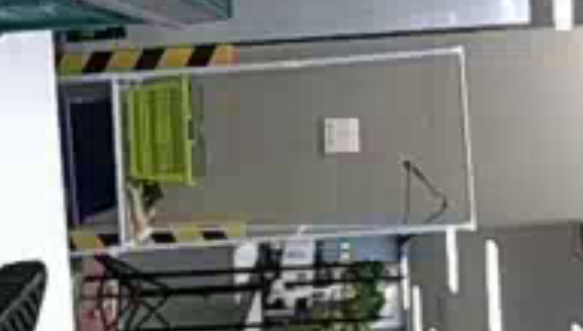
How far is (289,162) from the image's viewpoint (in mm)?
2399

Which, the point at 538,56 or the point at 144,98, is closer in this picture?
the point at 144,98

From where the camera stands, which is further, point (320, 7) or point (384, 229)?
point (320, 7)

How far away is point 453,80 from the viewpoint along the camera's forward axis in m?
2.33

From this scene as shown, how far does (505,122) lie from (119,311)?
78.22 inches

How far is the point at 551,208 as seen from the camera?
2.35 meters

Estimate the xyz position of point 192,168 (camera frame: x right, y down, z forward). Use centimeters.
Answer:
(-31.4, 0.5, 213.5)

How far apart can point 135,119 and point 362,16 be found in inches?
35.11

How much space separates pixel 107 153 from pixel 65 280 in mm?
1420

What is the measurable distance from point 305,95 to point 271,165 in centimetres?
28.0

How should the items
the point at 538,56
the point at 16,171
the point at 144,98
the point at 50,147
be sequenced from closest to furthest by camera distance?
the point at 16,171
the point at 50,147
the point at 144,98
the point at 538,56

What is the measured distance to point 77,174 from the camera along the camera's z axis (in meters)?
2.04

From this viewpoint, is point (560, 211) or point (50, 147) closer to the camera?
point (50, 147)

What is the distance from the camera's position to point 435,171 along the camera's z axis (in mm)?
2361

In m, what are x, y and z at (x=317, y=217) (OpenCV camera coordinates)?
(0.095, 0.180, 2.408)

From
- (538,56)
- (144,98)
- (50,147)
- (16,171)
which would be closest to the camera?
(16,171)

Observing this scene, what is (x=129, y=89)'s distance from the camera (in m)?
2.10

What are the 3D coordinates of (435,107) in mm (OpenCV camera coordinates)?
(517, -209, 2342)

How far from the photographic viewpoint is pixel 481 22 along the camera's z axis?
2.34m

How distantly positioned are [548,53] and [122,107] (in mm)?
1473

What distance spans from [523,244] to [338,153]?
3.48m

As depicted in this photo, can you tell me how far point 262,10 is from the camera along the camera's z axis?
2377 mm

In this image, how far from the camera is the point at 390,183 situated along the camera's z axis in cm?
237.8
